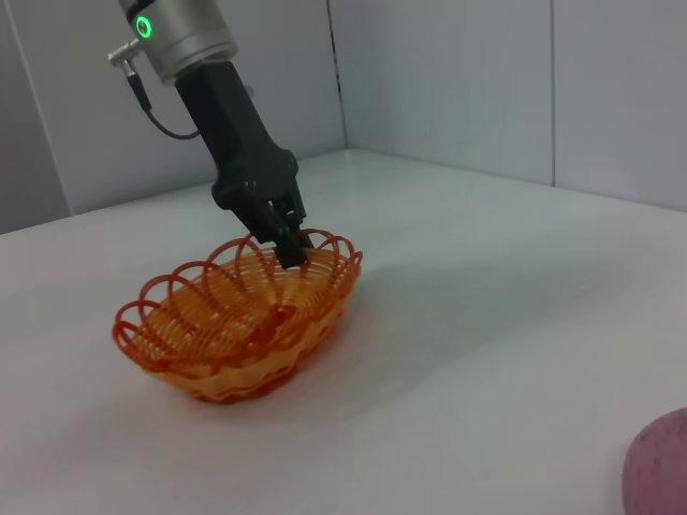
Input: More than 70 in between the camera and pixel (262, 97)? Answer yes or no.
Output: no
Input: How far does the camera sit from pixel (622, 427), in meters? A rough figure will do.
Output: 0.29 m
